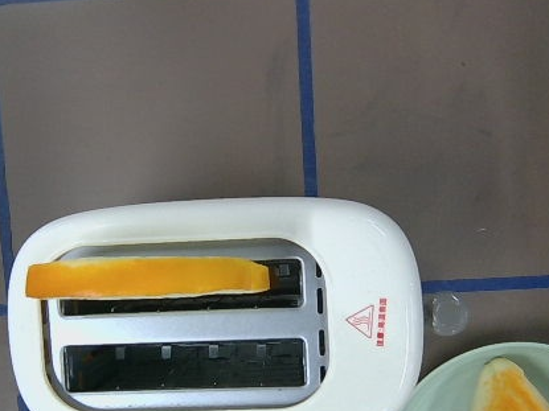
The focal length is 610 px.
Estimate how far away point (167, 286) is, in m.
0.222
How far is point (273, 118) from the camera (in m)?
0.464
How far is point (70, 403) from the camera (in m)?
0.331
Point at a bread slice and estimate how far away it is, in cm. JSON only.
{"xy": [146, 279], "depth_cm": 22.0}
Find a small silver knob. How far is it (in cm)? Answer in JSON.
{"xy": [443, 315], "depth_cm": 33.4}
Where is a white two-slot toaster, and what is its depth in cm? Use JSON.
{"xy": [357, 374], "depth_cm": 31.6}
